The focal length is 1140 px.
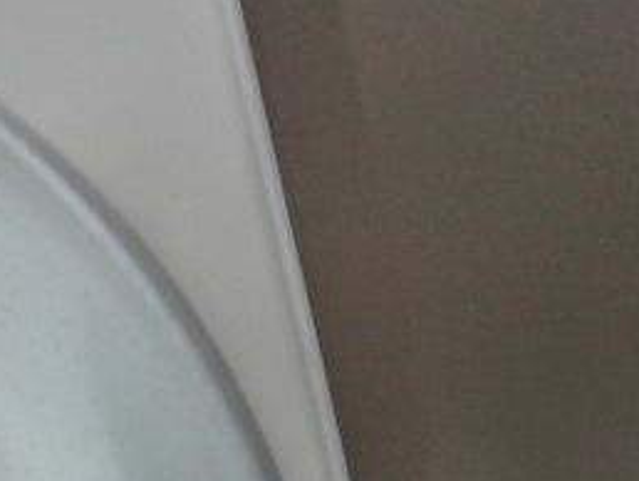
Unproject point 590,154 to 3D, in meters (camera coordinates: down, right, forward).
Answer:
(-0.017, 0.052, 0.227)

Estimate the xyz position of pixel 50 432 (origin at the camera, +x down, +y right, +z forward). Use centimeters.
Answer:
(3.0, -4.2, 18.1)

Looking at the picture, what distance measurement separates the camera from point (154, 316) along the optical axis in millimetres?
167

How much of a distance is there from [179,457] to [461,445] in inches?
3.64

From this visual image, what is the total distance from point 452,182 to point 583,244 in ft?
0.09

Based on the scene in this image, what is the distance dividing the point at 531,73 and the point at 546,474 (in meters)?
0.08

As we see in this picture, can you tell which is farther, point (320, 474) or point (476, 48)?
point (320, 474)

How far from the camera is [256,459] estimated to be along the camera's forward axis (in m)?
0.17

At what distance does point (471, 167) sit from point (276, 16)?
50mm

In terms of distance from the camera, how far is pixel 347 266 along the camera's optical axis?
243 mm

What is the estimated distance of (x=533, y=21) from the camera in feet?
0.73

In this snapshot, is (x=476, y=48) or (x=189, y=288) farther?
(x=189, y=288)

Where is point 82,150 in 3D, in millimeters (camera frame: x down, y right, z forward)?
(-19, -51, 244)

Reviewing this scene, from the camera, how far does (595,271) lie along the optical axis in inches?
9.16

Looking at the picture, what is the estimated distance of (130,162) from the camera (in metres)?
0.24

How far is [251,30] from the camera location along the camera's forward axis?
23.4 cm

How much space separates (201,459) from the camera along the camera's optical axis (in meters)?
0.17

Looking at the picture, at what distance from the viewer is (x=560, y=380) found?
240mm

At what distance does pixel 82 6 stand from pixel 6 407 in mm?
93
